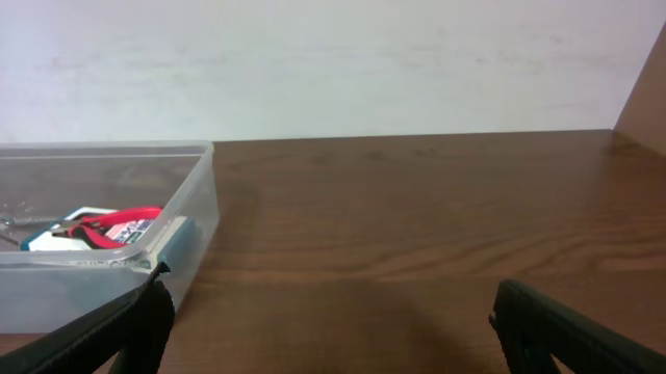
[request] I need to know if point (141, 182) is closer than 10 inches to the camera. Yes or no?
[reply] No.
[request] Depth estimate for point (322, 58), please. I need it in inches.
[reply] About 21.2 inches.
[request] Is the distance from the camera to point (103, 168) greater than the distance to point (191, 248)? Yes or no?
[reply] Yes.
[request] Camera-to-point (85, 325) range (inches)?
[reply] About 2.7 inches.
[request] Distance from camera to point (590, 34): does it exceed 10 inches? Yes or no?
[reply] Yes.
